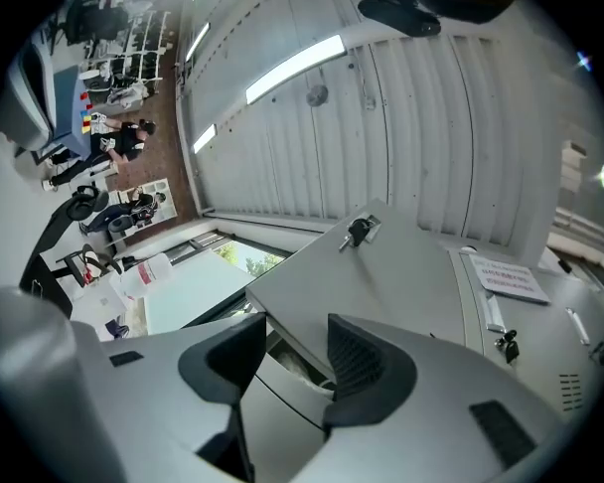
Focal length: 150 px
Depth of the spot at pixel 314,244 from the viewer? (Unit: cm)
Depth: 14 centimeters.
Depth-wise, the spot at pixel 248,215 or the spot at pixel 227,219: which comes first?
The spot at pixel 248,215 is closer.
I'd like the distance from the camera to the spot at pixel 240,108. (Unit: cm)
That's 182 centimeters.
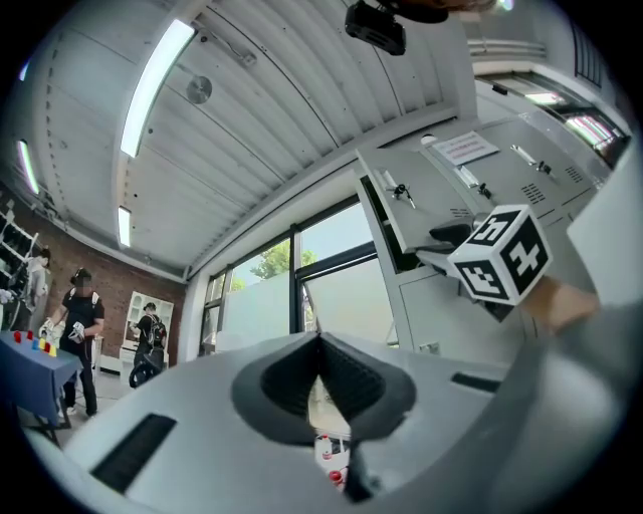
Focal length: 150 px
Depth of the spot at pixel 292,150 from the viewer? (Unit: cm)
Depth: 136 centimeters.
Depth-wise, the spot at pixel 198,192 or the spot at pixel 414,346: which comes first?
The spot at pixel 414,346 is closer.
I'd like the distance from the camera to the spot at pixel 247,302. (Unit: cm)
That's 199 centimeters.
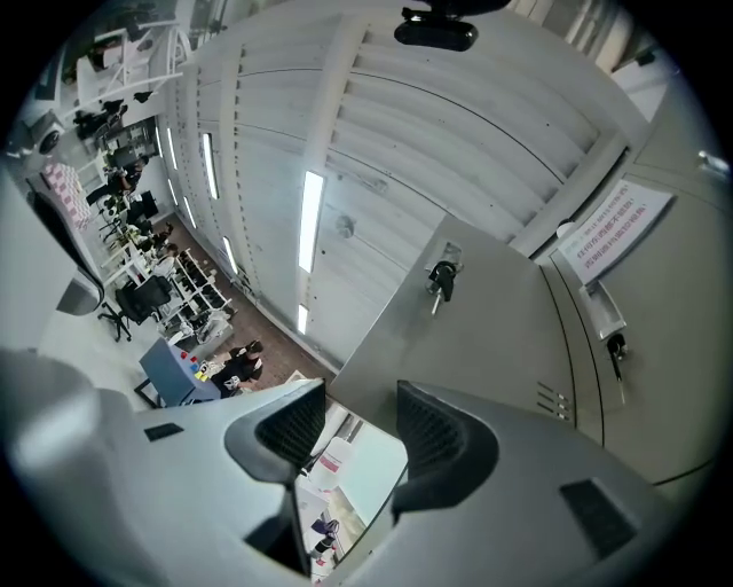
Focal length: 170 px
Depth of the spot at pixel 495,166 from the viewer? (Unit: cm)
Depth: 86 centimeters.
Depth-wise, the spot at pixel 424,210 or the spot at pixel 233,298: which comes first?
The spot at pixel 424,210 is closer.
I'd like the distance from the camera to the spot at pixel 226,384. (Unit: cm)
That's 176 centimeters.
